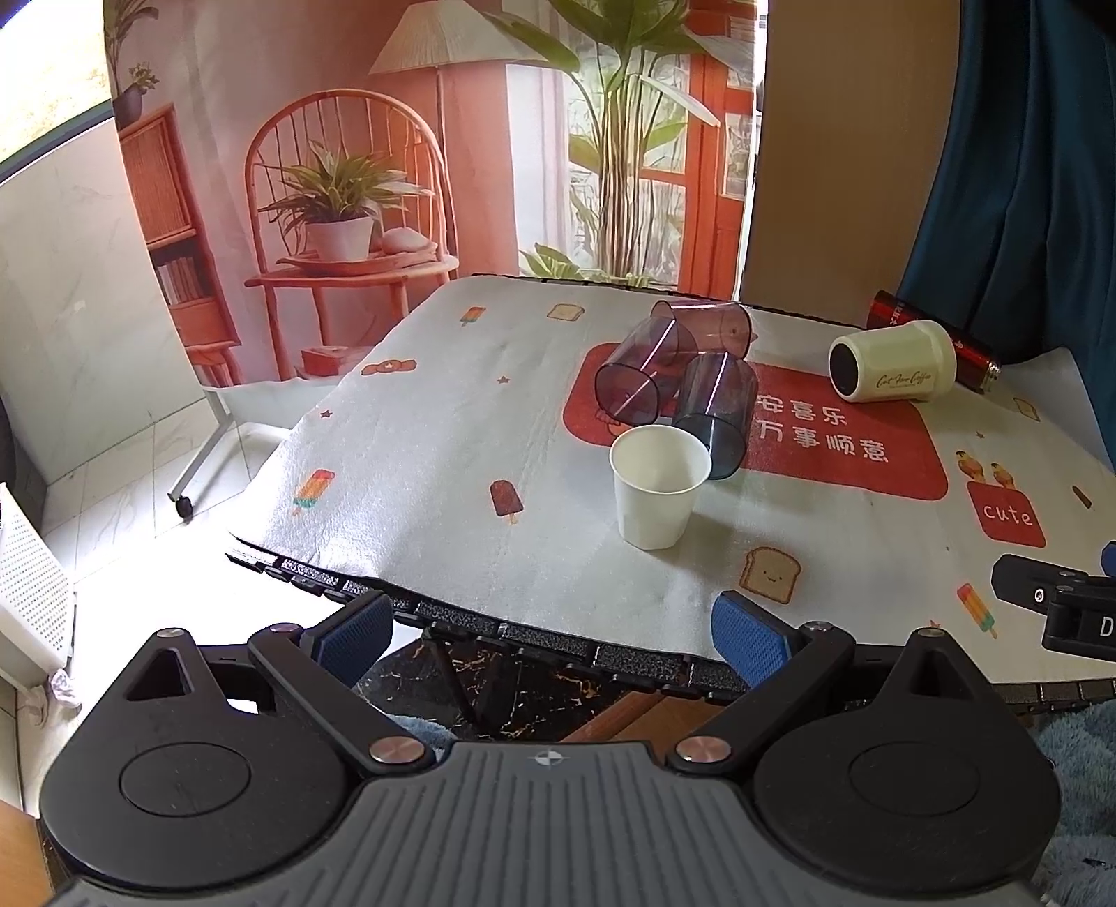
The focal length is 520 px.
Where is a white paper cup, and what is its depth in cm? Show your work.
Position in the image: (660, 464)
Edges: (655, 424), (672, 545)
Span in pixels = sqrt((672 - 655)^2 + (545 - 424)^2) = 122 px
True span: about 8.3 cm
Depth = focal length * true span / span in pixels = 520 * 8.3 / 122 = 35.4 cm
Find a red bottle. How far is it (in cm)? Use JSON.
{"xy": [978, 366], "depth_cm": 46.5}
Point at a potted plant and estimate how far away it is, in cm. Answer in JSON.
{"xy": [339, 197], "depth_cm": 75.7}
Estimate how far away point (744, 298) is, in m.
0.83
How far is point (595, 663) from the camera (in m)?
0.29
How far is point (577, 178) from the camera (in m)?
0.73
